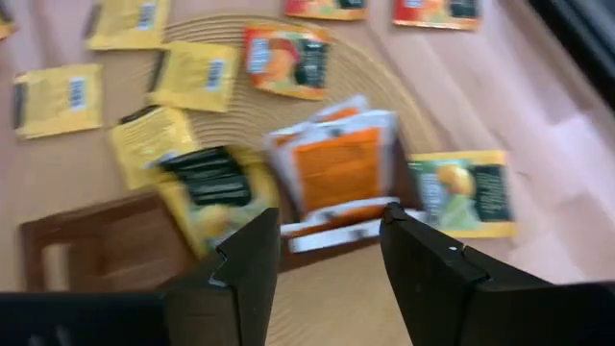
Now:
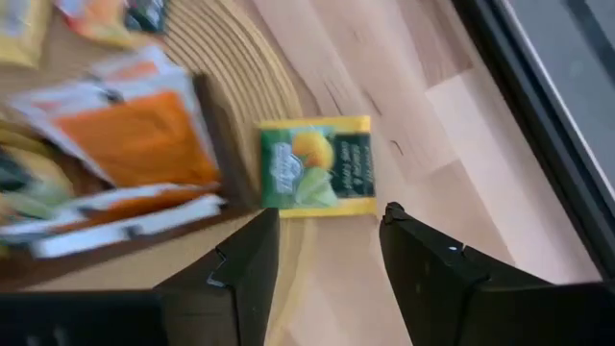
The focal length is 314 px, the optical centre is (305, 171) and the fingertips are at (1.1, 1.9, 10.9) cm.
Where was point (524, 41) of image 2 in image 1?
out of view
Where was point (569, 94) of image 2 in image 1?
out of view
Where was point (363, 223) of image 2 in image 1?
[500, 245]
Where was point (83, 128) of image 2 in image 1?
[306, 155]
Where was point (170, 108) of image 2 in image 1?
[371, 139]
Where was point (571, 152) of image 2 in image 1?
out of view
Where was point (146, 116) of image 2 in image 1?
[352, 146]
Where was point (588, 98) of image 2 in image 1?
out of view
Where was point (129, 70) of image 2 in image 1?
[338, 113]
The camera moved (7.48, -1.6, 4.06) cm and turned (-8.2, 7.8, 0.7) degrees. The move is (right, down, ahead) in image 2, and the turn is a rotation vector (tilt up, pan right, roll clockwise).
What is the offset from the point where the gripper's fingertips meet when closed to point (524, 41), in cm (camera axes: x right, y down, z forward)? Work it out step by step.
In image 1: out of view, so can't triangulate
Depth by eye ≈ 22.8 cm
Right of the camera ≈ 16.1 cm
Down from the camera ≈ -9.5 cm
From the fingertips = (right, down, depth) - fingertips = (16.1, -9.5, 22.8) - (1.1, 1.9, 10.9) = (15.0, -11.4, 11.9) cm
Would the fingertips close on that exact spot? no
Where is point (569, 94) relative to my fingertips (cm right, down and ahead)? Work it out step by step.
In image 1: out of view, so can't triangulate
Depth by eye ≈ 22.9 cm
Right of the camera ≈ 19.5 cm
Down from the camera ≈ -5.7 cm
From the fingertips = (right, down, depth) - fingertips = (19.5, -5.7, 22.9) - (1.1, 1.9, 10.9) = (18.4, -7.6, 12.0) cm
Would the fingertips close on that exact spot? no
